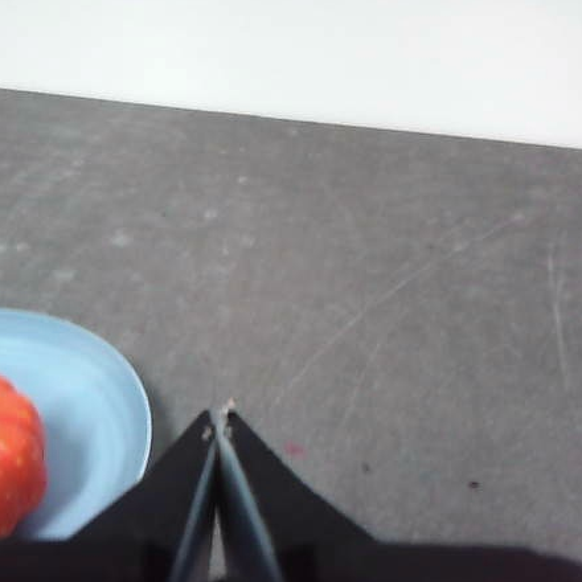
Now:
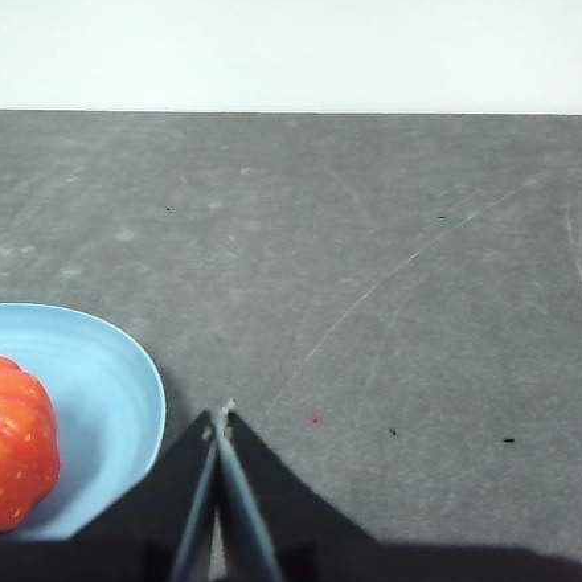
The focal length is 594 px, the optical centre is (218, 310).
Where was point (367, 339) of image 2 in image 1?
[348, 370]
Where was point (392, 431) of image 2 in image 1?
[364, 467]
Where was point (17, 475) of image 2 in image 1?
[6, 497]
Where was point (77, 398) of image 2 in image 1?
[65, 411]
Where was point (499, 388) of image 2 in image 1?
[469, 430]
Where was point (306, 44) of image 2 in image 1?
[312, 53]
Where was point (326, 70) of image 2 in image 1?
[330, 81]
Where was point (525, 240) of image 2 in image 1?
[508, 278]
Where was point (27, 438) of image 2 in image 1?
[17, 461]
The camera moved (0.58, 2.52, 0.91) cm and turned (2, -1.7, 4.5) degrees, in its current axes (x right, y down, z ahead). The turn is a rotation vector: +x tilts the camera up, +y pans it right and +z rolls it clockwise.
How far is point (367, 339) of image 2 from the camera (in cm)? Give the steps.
Same point in image 1: (348, 370)
Lens distortion: small
With the camera's turn undone = (348, 370) rotated by (-2, 1.7, -4.5) degrees = (372, 380)
Shift in y = 380 − 339 = 41 px
Pixels from centre = 380 − 310 = 70 px
Depth = (focal length × move down − pixels from centre × move ahead) / shift = (594 × 2.52 − 70 × 0.91) / 41 = (1496.88 − 63.7) / 41 = 1433.18 / 41 = 35.0 cm
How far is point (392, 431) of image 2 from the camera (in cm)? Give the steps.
Same point in image 1: (364, 467)
Lens distortion: small
With the camera's turn undone = (364, 467) rotated by (-2, 1.7, -4.5) degrees = (397, 478)
Shift in y = 478 − 431 = 47 px
Pixels from centre = 478 − 310 = 168 px
Depth = (focal length × move down − pixels from centre × move ahead) / shift = (594 × 2.52 − 168 × 0.91) / 47 = (1496.88 − 152.88) / 47 = 1344 / 47 = 28.6 cm
